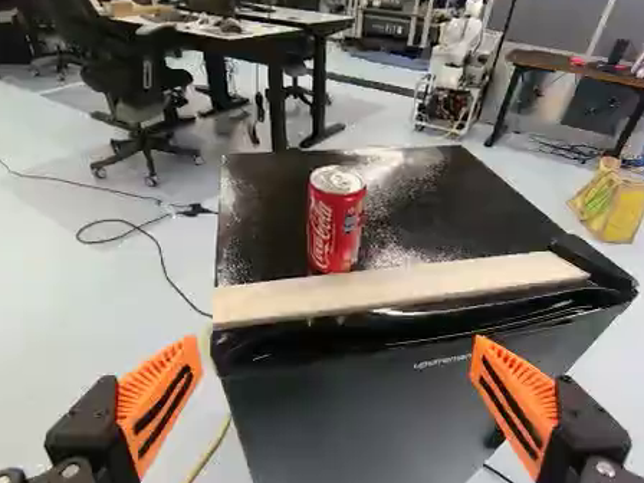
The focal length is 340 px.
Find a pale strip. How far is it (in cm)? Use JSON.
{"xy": [403, 288], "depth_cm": 38.0}
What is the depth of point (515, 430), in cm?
13.8
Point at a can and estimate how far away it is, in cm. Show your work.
Position in the image: (335, 220)
Edge pixels: (333, 272), (337, 166)
Span in pixels = √((337 − 333)² + (272 − 166)²) = 106 px
Physical span ≈ 11.8 cm
Depth = focal length × physical span / span in pixels = 340 × 11.8 / 106 = 37.8 cm
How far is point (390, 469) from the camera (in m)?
0.60
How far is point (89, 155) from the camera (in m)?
2.27
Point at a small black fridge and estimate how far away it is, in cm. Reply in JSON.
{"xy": [351, 444], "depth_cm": 48.7}
